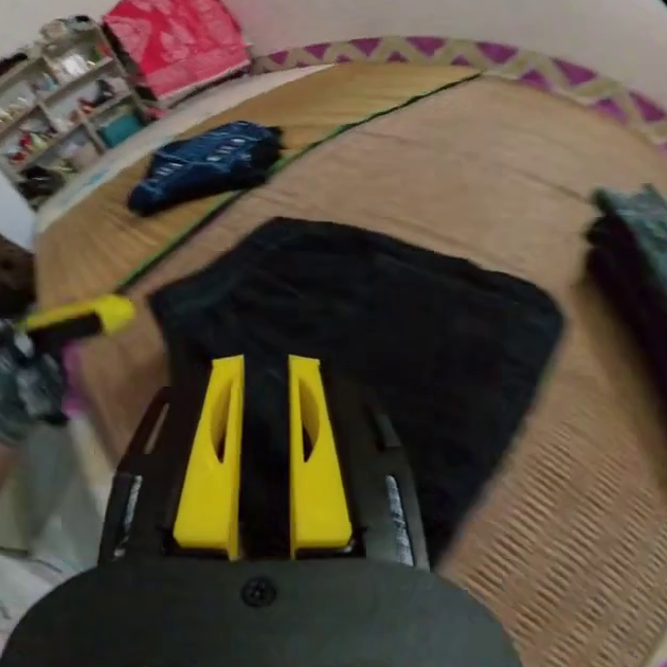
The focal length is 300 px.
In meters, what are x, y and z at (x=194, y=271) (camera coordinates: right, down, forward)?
(-0.221, -0.105, 0.448)

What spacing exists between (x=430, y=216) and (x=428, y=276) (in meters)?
0.148

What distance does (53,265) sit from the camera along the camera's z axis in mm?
620

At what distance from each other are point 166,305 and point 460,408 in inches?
15.84

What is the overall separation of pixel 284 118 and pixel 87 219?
771 millimetres

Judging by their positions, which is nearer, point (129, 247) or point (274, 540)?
point (274, 540)

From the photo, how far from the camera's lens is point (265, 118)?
966mm

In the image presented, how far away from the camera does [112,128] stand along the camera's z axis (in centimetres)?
184.5

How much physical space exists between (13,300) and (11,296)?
1.28 inches

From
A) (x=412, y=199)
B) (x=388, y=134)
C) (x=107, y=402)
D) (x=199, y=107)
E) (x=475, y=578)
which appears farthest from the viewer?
(x=199, y=107)

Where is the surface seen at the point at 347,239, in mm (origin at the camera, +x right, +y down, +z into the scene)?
(23, -135, 429)

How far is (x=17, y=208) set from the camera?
4.065ft

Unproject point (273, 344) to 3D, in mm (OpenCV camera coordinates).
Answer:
(-66, 12, 329)

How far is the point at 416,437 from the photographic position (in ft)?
0.825

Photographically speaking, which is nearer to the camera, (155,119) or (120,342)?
(120,342)

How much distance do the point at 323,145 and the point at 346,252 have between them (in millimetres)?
446

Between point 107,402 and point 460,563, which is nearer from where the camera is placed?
point 460,563

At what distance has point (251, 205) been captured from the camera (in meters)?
0.543

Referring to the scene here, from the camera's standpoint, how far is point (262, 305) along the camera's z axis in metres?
0.367

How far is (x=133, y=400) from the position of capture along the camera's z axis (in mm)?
322

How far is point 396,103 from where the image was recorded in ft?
2.847

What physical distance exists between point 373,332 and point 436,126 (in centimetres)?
71.4

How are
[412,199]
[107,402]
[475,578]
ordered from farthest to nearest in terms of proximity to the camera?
[412,199] → [107,402] → [475,578]
